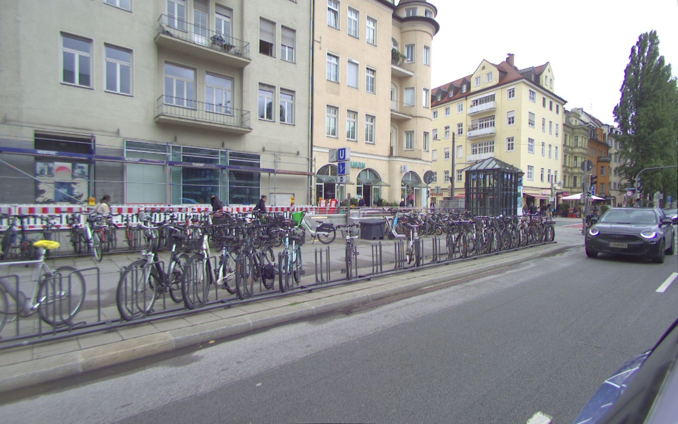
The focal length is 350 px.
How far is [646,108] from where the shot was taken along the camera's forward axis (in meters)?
57.5

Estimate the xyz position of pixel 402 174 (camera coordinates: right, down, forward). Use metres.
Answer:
(5.78, -2.75, 29.73)

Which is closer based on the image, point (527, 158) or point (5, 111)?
point (5, 111)

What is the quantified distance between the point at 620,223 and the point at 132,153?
2048cm

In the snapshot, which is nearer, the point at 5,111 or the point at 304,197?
the point at 5,111

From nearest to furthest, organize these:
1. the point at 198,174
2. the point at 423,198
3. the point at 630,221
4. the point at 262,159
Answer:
the point at 630,221, the point at 198,174, the point at 262,159, the point at 423,198

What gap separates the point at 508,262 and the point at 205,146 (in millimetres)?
16453

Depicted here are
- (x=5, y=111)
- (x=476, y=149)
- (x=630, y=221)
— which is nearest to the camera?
(x=630, y=221)

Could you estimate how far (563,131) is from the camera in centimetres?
5590

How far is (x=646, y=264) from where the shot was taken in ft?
30.2

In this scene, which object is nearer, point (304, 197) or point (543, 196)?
point (304, 197)

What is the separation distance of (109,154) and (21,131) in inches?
127

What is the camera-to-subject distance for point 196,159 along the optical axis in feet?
62.6

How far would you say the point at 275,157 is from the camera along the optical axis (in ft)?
73.7

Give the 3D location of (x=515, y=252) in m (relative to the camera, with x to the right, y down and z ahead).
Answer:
(5.32, 1.27, 10.32)

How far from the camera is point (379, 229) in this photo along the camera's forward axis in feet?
46.4

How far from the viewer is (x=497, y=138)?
1954 inches

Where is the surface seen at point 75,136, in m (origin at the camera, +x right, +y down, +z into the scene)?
(-11.77, -3.11, 15.89)

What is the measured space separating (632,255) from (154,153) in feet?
68.1

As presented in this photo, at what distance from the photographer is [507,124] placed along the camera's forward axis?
159 feet

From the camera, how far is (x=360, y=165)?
27360 mm

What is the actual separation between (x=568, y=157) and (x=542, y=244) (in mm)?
56495

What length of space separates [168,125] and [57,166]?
17.0 feet
